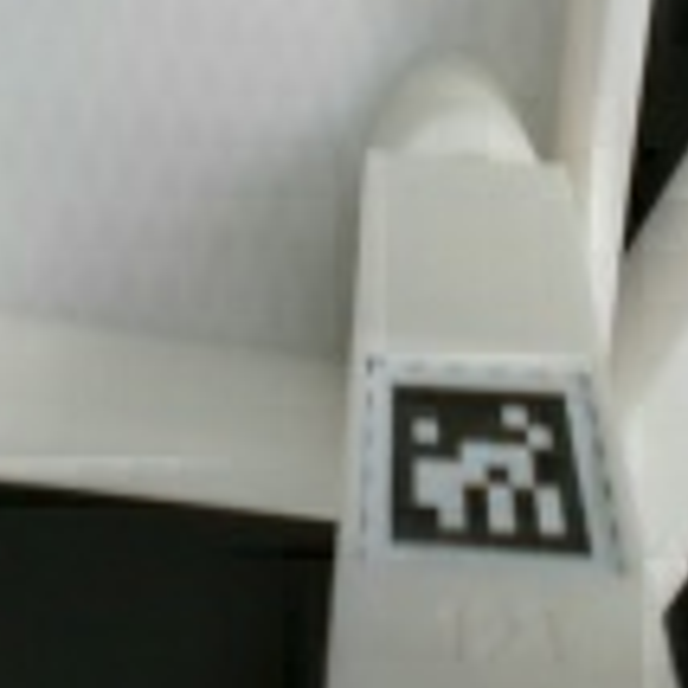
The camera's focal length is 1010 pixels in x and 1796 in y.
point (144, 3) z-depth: 7.2 inches
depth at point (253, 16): 7.2 inches
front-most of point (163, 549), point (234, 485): point (234, 485)
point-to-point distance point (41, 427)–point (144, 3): 1.8 inches
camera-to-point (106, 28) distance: 7.2 inches
